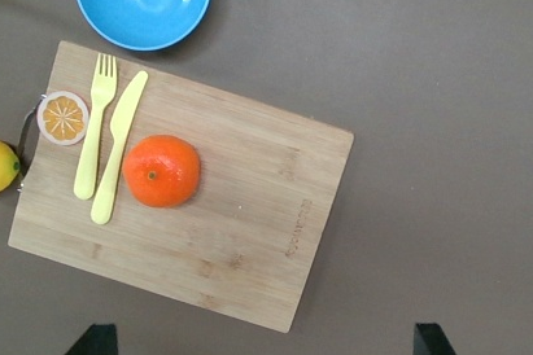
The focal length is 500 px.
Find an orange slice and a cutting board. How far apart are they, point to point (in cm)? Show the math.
Orange slice: pixel (62, 112), depth ~ 54.2 cm
Cutting board: pixel (232, 251), depth ~ 56.1 cm
Offset across the image ~ 23.9 cm
Depth offset = 56.1 - 54.2 = 1.9 cm
Straight-line distance = sqrt(offset across the image**2 + depth offset**2) = sqrt(23.9**2 + 1.9**2) = 24.0 cm
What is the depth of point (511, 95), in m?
0.544
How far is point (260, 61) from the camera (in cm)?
54.5
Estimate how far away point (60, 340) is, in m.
0.584
